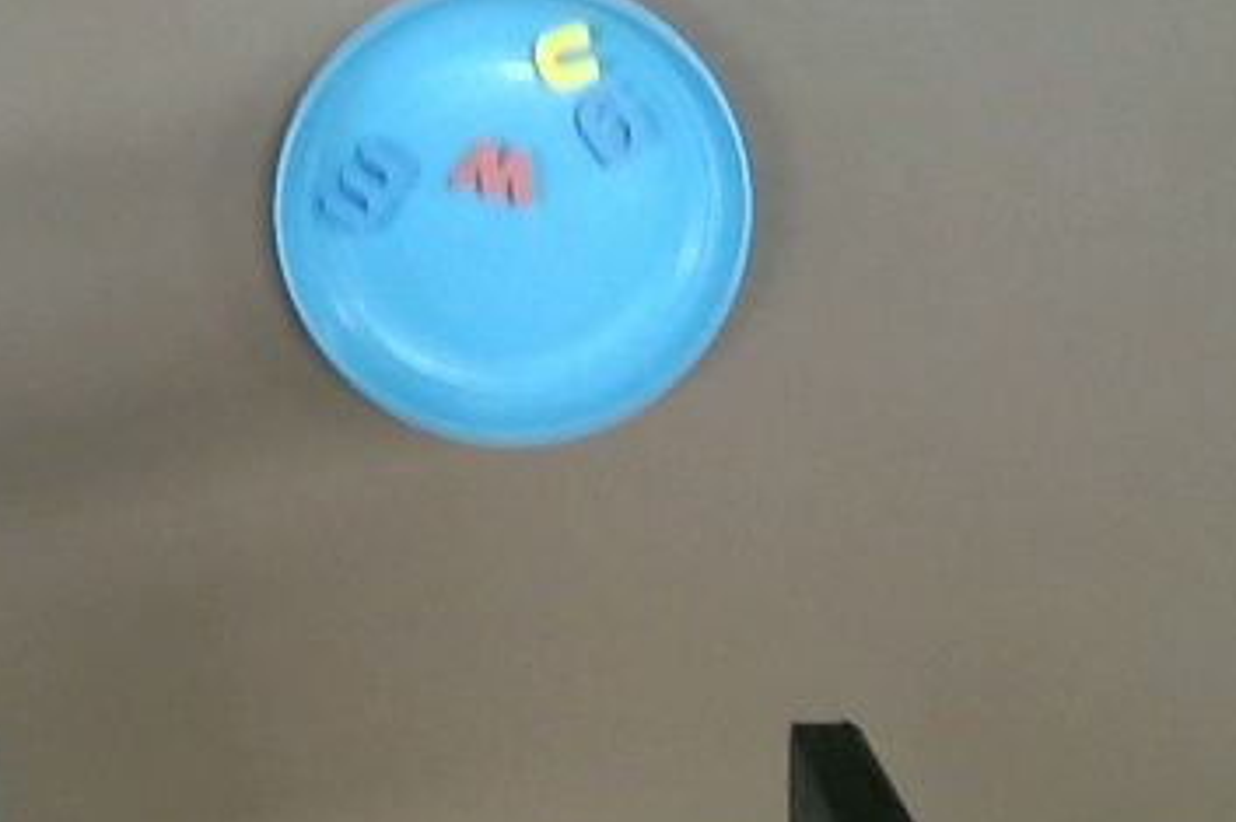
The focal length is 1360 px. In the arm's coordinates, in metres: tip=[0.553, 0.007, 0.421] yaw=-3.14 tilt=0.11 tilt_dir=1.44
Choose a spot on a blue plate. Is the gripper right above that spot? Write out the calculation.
Blue plate: pixel (512, 187)
Going straight down, the gripper lands at: (462, 171)
Gap right in the image ≈ 0.021 m
Gap up in the image ≈ -0.007 m
Image right, in the arm's axes = (cos(yaw), sin(yaw)) = (cos(-3.14), sin(-3.14)) = (-1.000, -0.002)
Image up, in the arm's axes = (-sin(yaw), cos(yaw)) = (0.002, -1.000)
Move = gap right × image right + gap up × image up = 0.021 × (-1.000, -0.002) + (-0.007) × (0.002, -1.000) = (-0.021, 0.007) m
Target = tip + move = (0.553, 0.007) + (-0.021, 0.007) = (0.532, 0.014) m
Length of the move = √((-0.021)² + 0.007²) = 0.022 m
Lined up (within 0.02 m)? 0.022 ≥ 0.02, so no
